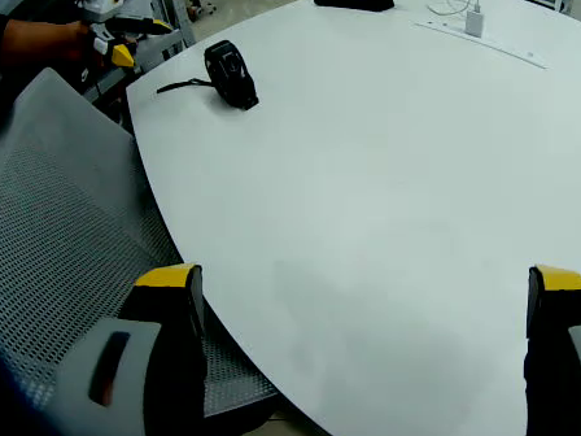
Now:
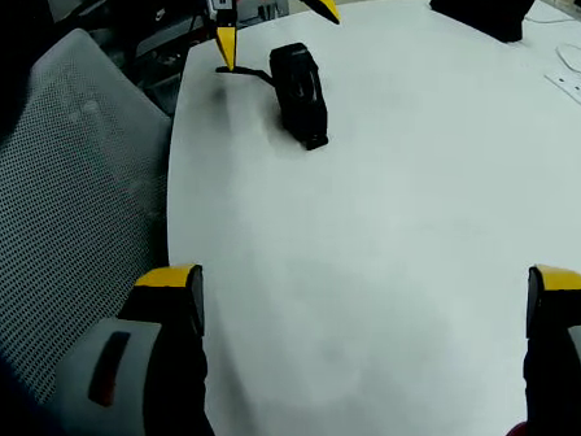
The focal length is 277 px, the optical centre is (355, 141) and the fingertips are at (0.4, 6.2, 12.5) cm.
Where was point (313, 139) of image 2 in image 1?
[247, 102]
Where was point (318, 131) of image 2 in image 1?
[250, 95]
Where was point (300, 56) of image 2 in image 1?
[226, 47]
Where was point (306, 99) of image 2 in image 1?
[237, 74]
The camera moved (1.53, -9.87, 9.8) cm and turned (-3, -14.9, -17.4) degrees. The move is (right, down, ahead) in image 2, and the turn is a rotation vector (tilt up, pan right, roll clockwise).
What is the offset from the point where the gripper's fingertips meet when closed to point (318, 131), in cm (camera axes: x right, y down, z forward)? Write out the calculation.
In image 1: (250, 95)
Lens distortion: too large to triangulate
Depth ~ 28.3 cm
Right of the camera = (x - centre x) * depth / focal length = (318 - 355) * 28.3 / 277 = -3.8 cm
Down from the camera = (y - centre y) * depth / focal length = (131 - 141) * 28.3 / 277 = -1.0 cm
From the fingertips = (right, down, depth) - fingertips = (-3.8, -1.0, 28.3) - (0.4, 6.2, 12.5) = (-4.2, -7.2, 15.8) cm
Between the fingers? no
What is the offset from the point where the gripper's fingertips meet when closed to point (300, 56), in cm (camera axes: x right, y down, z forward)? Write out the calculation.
In image 1: (226, 47)
Lens distortion: too large to triangulate
Depth ~ 26.0 cm
Right of the camera ~ -5.5 cm
Down from the camera ~ -8.3 cm
From the fingertips = (right, down, depth) - fingertips = (-5.5, -8.3, 26.0) - (0.4, 6.2, 12.5) = (-5.9, -14.5, 13.5) cm
Between the fingers? no
